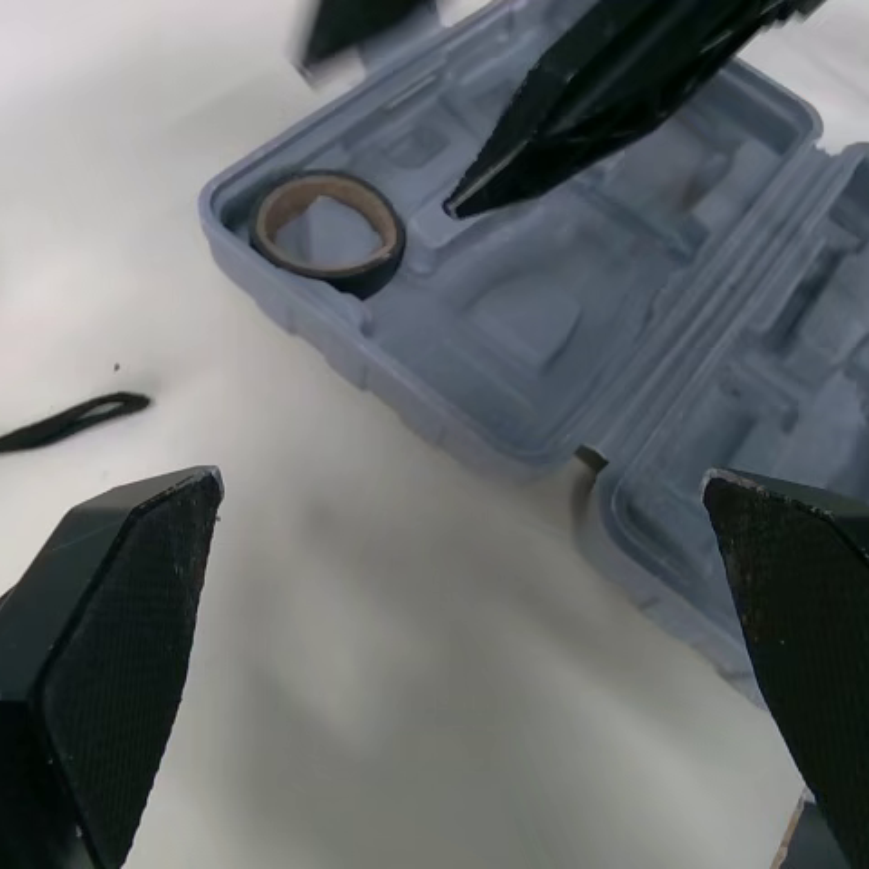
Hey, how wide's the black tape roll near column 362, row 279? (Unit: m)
roughly 0.042 m

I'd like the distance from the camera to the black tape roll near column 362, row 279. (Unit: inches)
roughly 7.5 in

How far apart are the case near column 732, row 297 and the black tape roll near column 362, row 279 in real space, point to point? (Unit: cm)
roughly 11.0 cm

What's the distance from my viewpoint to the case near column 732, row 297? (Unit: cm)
roughly 20.9 cm

